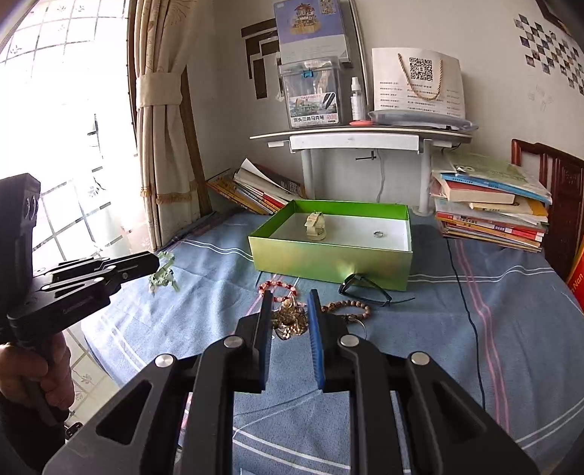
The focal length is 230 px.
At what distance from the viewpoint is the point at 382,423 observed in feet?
0.12

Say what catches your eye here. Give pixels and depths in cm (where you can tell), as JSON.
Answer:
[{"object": "open green cardboard box", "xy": [329, 257], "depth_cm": 35.8}, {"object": "blue striped tablecloth", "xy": [483, 332]}, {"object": "pale green beaded charm", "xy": [163, 276], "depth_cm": 23.9}, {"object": "gold-coloured filigree ornament", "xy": [290, 321], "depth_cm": 12.2}]

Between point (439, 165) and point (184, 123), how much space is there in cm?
66.2

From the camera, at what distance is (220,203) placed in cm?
74.5

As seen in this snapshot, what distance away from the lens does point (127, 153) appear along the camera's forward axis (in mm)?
560

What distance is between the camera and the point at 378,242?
1.554 feet

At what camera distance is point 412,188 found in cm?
63.3

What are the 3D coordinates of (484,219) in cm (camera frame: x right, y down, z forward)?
(42.1, -4.0, 37.8)

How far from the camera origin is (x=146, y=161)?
474 millimetres

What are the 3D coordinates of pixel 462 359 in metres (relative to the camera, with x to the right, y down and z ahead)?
(0.209, 0.149, 0.197)

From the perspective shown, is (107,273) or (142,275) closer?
(107,273)

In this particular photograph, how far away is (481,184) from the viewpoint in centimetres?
34.6

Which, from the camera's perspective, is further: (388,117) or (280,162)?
(280,162)

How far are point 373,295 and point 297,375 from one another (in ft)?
0.57

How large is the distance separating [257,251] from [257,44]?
0.70 metres

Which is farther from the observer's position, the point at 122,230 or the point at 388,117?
the point at 122,230

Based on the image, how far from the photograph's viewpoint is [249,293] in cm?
38.3

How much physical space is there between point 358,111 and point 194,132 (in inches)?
18.56
